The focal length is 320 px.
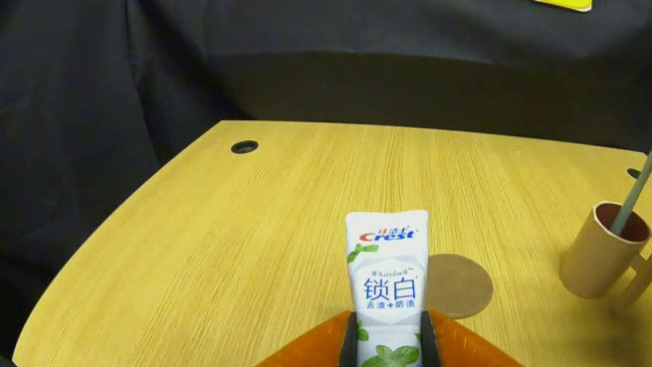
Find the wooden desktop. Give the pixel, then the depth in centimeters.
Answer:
(207, 271), 32.2 centimeters

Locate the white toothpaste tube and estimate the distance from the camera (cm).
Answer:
(386, 279), 13.8 cm

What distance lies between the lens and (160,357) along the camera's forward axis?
0.740 feet

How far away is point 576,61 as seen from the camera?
446 mm

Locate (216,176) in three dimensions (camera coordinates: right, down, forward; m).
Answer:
(-0.177, -0.013, 0.491)

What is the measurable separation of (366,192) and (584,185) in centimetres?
36.7

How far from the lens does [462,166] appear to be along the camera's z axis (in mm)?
472

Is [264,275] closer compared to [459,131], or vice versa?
[264,275]

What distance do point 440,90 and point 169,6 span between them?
0.633m

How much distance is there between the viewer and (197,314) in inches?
10.70

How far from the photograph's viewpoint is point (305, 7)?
52.5 centimetres

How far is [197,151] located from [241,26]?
0.295m

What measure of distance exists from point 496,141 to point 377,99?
0.250 meters

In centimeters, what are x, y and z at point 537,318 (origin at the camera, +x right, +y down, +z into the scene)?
(19.0, 14.7, 22.4)

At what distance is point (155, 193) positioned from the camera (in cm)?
45.7

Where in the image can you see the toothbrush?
(640,189)

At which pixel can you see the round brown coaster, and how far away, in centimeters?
[463,286], 27.4 centimeters

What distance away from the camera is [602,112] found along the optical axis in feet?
1.585

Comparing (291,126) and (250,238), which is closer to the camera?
(250,238)

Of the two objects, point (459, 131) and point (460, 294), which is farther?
point (459, 131)

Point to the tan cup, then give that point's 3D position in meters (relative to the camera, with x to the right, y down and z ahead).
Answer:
[600,254], at (0.245, 0.075, 0.203)

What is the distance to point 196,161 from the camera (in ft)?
1.769
